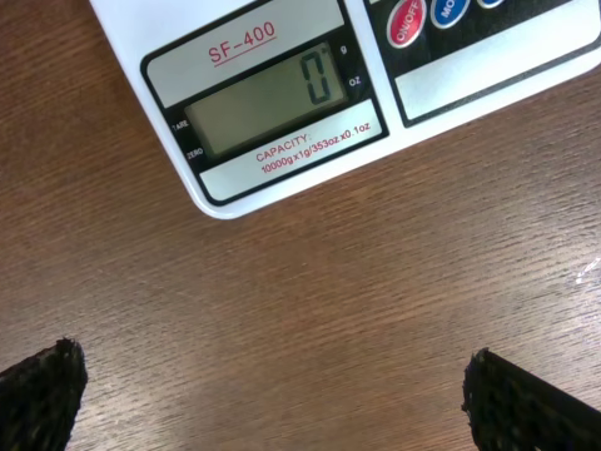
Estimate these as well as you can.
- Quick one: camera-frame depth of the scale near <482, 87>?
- about 137 millimeters
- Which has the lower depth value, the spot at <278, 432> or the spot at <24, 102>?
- the spot at <24, 102>
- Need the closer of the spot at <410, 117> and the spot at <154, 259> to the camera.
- the spot at <410, 117>
